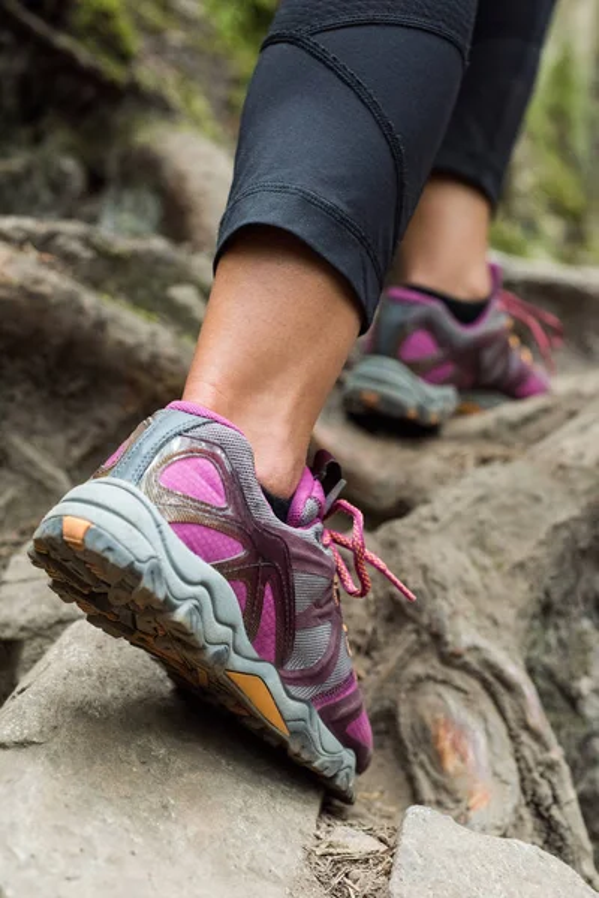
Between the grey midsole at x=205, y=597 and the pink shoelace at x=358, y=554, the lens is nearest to the grey midsole.
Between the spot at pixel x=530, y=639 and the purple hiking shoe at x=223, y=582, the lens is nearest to the purple hiking shoe at x=223, y=582.
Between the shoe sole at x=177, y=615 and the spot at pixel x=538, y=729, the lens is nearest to the shoe sole at x=177, y=615.
